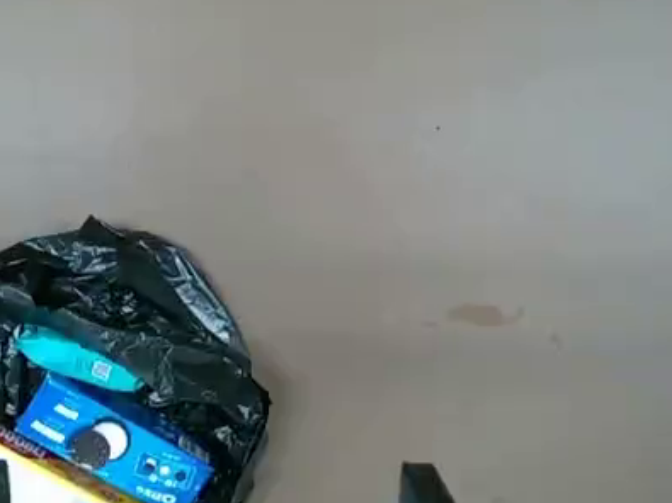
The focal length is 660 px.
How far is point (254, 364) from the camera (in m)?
0.653
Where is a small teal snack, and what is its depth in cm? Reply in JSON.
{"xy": [46, 347], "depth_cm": 58.6}
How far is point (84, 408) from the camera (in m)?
0.594
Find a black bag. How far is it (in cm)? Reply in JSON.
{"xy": [126, 293], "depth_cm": 55.4}
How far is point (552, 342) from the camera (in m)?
0.676
